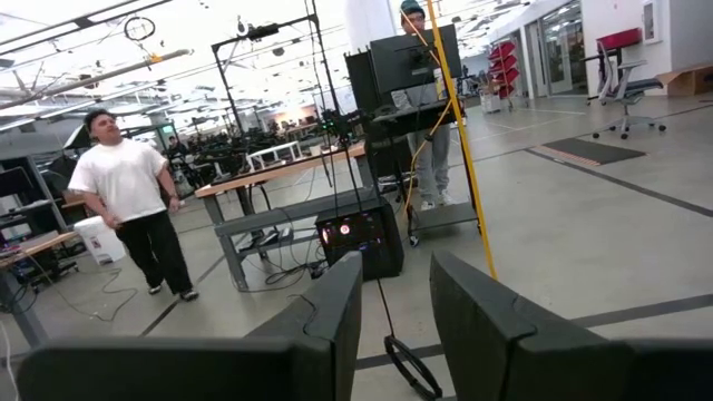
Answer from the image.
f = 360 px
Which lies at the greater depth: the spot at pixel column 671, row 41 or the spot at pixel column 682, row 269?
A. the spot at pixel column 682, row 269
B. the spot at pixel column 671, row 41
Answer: B
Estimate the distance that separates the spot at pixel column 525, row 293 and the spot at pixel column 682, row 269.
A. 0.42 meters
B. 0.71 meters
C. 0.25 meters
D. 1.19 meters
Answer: B
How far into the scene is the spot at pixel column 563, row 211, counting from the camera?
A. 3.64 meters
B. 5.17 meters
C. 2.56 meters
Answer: C
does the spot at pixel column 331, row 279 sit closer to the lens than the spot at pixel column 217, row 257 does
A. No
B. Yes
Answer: B
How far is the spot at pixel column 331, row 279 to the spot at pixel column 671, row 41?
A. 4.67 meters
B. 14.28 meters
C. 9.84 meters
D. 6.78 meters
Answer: D
